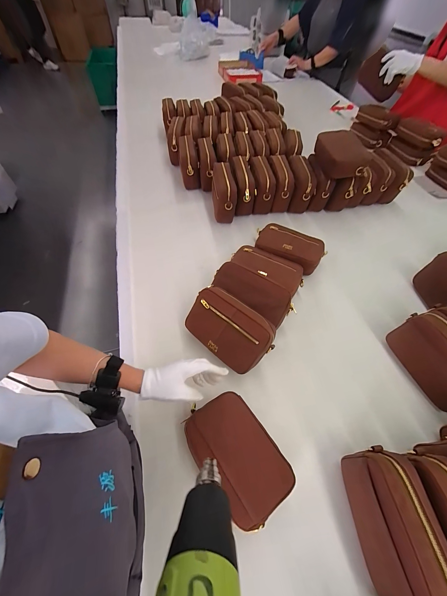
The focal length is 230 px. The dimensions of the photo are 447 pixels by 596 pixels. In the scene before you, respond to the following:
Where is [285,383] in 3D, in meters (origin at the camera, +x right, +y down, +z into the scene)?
(0.142, 0.204, 0.525)

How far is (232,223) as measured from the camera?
81.3 cm

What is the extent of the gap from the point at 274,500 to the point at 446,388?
1.349 ft

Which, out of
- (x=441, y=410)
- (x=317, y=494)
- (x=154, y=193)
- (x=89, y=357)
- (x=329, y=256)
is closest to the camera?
(x=89, y=357)

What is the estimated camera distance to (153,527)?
38.0cm

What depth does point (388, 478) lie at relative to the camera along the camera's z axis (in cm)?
32.1

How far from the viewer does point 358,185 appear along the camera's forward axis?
79.3 centimetres

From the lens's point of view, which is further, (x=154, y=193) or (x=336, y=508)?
(x=154, y=193)

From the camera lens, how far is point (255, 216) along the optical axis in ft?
2.79

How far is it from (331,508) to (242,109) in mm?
1399

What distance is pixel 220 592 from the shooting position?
158mm

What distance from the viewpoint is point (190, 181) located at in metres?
0.92

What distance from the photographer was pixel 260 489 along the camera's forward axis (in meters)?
0.34

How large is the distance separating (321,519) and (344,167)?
0.90m

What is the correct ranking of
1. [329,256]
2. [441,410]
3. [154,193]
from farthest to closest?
[154,193]
[329,256]
[441,410]

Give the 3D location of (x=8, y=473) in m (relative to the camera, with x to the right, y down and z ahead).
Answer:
(-0.143, 0.118, 0.139)

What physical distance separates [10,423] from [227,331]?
1.198ft

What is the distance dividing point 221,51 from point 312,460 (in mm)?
2857

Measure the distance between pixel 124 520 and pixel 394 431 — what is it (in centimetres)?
52.2

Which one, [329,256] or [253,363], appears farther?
[329,256]

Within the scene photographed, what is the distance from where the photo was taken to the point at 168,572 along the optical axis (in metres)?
0.17

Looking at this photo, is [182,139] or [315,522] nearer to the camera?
[315,522]

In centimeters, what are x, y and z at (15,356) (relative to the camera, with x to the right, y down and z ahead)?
(-20.8, 6.0, 21.9)
